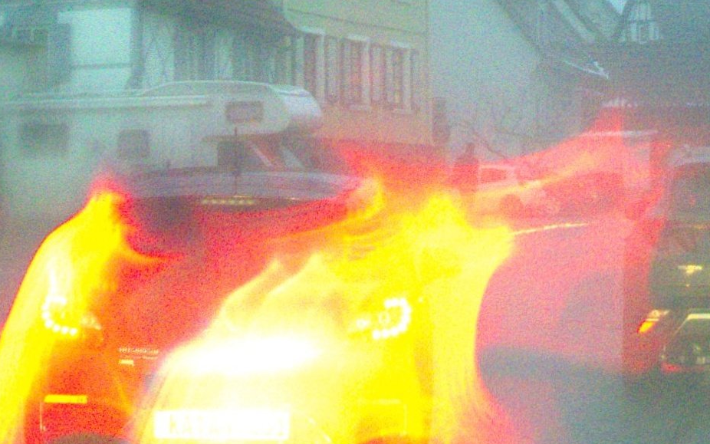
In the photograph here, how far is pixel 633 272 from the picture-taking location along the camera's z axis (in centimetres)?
1690

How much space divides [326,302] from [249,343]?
0.32 m

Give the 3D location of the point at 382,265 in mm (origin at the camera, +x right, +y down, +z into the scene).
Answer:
(100, 161, 9691)

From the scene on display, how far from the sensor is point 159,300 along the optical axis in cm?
966

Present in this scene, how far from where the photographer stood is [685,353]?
55.7 feet

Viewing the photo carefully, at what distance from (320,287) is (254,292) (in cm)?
25

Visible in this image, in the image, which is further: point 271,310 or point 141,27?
point 141,27

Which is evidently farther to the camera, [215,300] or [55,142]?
[55,142]

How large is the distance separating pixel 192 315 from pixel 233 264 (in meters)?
0.24

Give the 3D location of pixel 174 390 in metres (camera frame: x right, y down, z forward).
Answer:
(-0.66, 0.61, 9.57)

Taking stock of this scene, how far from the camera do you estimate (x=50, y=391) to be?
9.66m

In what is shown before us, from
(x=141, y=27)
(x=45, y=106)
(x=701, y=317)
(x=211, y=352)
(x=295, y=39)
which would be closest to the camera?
(x=211, y=352)

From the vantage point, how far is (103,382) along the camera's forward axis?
9.64 metres

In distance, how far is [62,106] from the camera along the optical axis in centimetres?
4516

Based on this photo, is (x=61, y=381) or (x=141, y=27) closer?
(x=61, y=381)

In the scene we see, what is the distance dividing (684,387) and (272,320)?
7785mm

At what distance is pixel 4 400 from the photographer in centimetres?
950

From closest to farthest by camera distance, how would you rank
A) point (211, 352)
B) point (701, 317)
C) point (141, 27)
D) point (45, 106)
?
point (211, 352) → point (701, 317) → point (45, 106) → point (141, 27)

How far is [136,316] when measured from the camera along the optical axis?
9.65 meters

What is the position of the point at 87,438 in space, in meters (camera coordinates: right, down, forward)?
(-0.98, 0.79, 9.63)

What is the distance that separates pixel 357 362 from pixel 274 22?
45.6 metres

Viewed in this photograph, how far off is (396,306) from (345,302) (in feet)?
0.64

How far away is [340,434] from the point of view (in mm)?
9585
